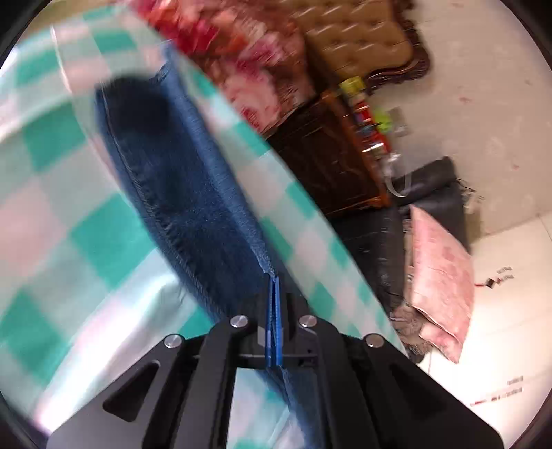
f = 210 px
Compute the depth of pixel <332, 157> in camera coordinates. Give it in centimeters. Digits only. 80.3
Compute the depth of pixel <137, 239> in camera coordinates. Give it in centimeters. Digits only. 13.6
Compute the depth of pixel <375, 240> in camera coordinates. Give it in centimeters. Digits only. 77.1
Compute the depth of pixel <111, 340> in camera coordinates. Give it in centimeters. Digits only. 9.7
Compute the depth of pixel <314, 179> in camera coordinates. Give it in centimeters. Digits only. 89.6
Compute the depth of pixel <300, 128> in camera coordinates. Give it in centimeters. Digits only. 76.6
